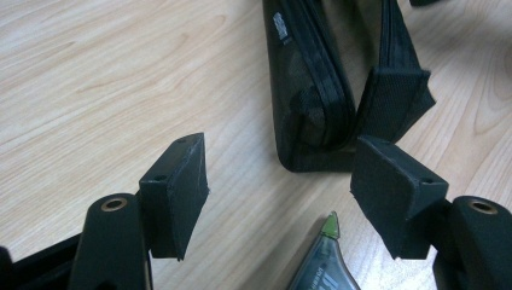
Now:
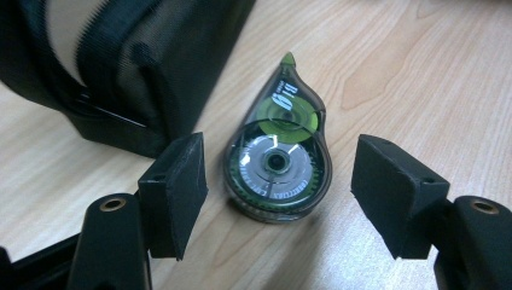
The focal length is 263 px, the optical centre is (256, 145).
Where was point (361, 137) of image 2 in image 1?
on the gripper
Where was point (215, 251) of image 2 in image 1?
out of view
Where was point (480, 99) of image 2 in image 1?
out of view
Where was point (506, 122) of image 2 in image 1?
out of view
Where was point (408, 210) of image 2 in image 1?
on the gripper
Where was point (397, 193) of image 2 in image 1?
on the gripper
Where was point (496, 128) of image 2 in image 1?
out of view
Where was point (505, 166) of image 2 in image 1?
out of view
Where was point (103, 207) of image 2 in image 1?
on the gripper
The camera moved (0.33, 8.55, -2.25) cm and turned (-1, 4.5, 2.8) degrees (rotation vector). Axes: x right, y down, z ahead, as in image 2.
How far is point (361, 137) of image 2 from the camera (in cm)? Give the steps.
Match in image 1: it moves with the camera, so can't triangulate
Depth ≈ 9.3 cm
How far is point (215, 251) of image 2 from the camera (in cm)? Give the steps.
Match in image 1: out of view, so can't triangulate
Depth ≈ 10.9 cm
